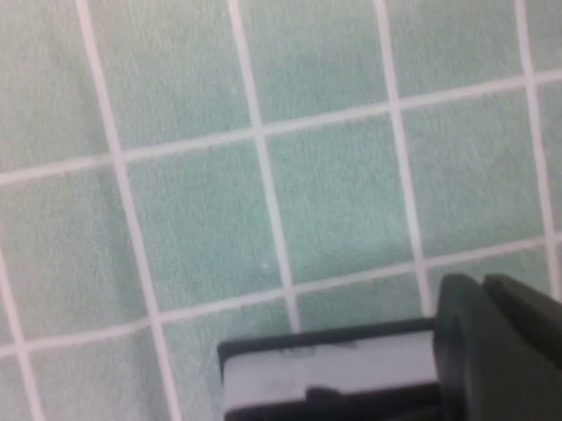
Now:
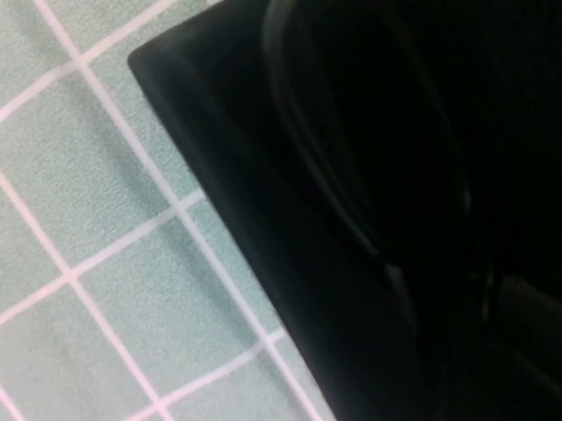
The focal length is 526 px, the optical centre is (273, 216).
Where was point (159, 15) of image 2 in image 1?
[244, 310]
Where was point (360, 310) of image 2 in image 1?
out of view
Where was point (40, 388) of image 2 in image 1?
out of view
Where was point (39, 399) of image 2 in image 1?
out of view
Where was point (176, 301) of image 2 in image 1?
out of view
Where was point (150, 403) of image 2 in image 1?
out of view
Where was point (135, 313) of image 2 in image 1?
out of view
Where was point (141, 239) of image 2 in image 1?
out of view
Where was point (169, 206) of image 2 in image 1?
out of view
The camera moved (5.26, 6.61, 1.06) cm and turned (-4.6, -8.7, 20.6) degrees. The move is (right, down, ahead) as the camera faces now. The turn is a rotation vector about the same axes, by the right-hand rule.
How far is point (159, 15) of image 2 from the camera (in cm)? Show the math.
In image 1: (244, 310)
Lens distortion: small
Without the rotation = (244, 310) rotated by (4.6, 8.7, -20.6) degrees = (350, 258)
Disparity in y = 258 − 15 = 243 px
Pixels from centre = 258 − 216 = 42 px
Depth = (focal length × move down − pixels from centre × move ahead) / disparity = (526 × 6.61 − 42 × 1.06) / 243 = (3476.86 − 44.52) / 243 = 3432.34 / 243 = 14.1 cm
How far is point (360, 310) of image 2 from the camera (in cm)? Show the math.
In image 1: out of view, so can't triangulate
Depth ≈ 11.1 cm
